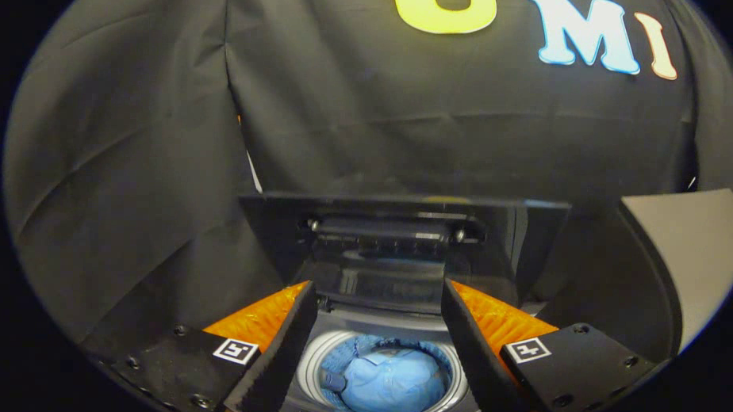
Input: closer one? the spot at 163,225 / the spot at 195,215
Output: spot at 163,225
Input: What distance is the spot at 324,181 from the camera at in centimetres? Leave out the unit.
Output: 77.0
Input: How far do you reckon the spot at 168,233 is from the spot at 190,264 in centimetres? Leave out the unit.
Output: 12.2
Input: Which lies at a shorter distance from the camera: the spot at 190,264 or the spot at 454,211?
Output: spot at 454,211
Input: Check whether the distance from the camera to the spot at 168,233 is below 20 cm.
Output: No
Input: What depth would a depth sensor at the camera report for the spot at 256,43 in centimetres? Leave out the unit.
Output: 53.3
